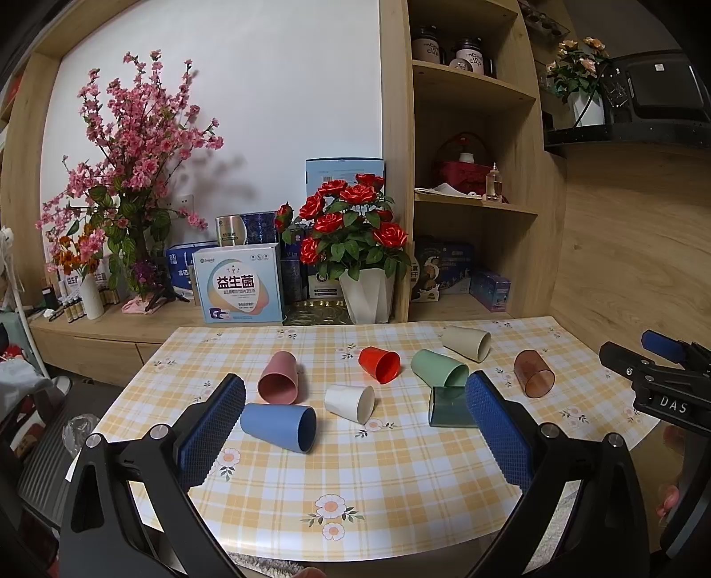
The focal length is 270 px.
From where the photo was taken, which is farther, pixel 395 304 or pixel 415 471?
pixel 395 304

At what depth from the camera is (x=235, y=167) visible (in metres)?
0.885

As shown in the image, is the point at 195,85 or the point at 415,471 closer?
the point at 415,471

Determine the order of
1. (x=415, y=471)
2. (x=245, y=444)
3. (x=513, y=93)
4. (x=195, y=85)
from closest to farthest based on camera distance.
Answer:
(x=415, y=471) < (x=245, y=444) < (x=513, y=93) < (x=195, y=85)

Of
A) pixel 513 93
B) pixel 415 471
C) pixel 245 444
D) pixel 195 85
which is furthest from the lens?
pixel 195 85

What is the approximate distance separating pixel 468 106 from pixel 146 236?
136.5 cm

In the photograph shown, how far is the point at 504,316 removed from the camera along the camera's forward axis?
2.708ft

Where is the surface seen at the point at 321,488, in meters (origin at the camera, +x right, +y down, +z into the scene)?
(-0.043, 0.252, 0.290)

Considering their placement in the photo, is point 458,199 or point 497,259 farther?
point 497,259

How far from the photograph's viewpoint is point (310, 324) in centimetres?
79.1

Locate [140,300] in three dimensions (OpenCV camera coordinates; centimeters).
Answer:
(-89.2, 2.0, 89.1)

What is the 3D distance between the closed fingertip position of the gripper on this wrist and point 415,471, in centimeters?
29.0

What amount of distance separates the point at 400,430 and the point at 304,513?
201 millimetres

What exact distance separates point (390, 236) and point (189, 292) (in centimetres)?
81.7

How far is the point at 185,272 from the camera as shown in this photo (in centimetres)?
91.4

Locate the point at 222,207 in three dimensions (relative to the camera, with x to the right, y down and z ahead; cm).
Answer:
(-50.9, -34.1, 93.6)

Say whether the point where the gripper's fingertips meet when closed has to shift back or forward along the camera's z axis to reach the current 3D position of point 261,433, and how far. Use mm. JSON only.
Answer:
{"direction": "forward", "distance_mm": 205}

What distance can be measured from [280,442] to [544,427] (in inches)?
13.66

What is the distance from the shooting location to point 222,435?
84mm

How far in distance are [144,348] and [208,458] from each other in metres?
0.901

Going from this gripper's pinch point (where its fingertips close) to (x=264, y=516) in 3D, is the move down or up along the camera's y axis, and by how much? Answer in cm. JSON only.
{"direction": "down", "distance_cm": 23.6}

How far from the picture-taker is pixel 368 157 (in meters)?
0.901

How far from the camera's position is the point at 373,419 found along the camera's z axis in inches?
16.43

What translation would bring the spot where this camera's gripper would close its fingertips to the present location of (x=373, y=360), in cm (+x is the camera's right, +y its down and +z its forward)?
(3.7, 8.5, 36.7)

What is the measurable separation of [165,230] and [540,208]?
53.06 inches

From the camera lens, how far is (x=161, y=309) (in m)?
0.878

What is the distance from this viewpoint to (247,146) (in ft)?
2.820
